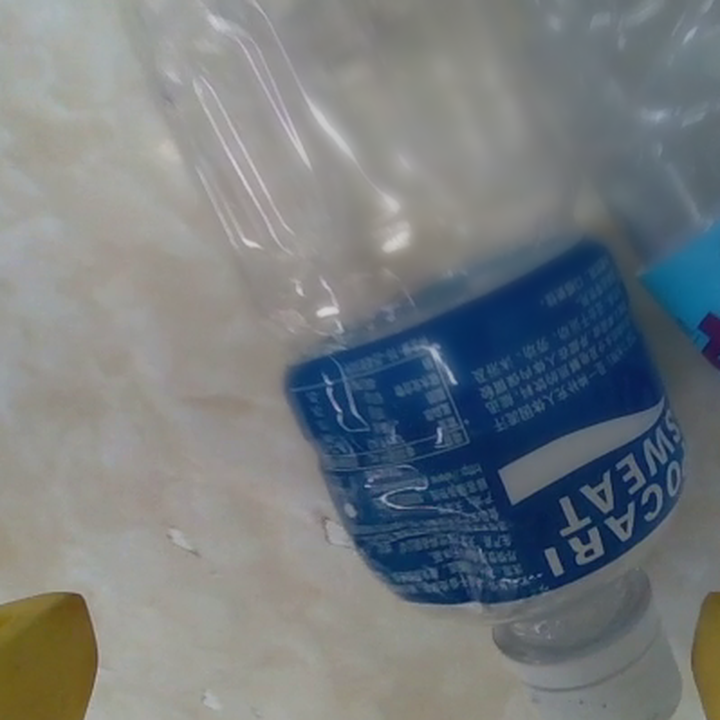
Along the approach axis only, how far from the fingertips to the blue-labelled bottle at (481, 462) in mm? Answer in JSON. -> {"value_mm": 21}
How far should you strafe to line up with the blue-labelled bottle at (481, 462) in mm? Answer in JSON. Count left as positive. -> {"left_mm": -13}
